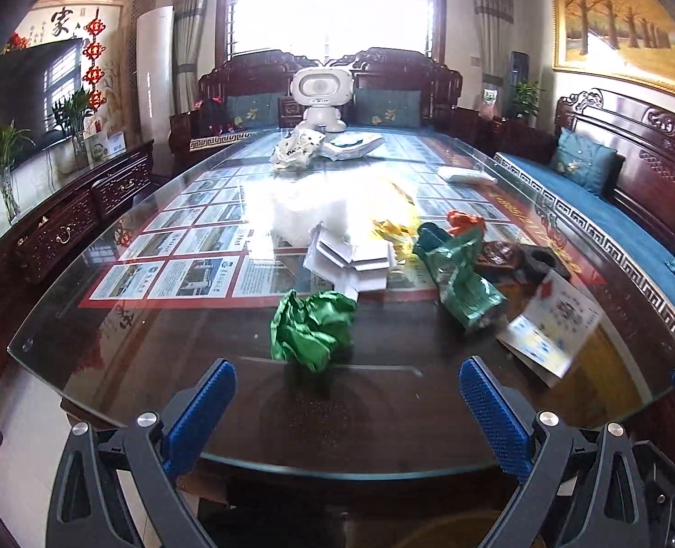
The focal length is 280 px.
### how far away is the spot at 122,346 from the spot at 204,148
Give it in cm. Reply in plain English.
Approximately 188.6 cm.

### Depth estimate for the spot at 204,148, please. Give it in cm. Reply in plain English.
Estimated at 165.8 cm.

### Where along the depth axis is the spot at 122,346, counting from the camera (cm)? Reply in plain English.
It's 19.8 cm away.

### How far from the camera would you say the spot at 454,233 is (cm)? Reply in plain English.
The camera is 31.5 cm from the spot at 454,233.

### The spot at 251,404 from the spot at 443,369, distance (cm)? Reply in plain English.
That's roughly 14.2 cm.

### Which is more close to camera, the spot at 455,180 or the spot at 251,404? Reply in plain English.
The spot at 251,404 is closer to the camera.

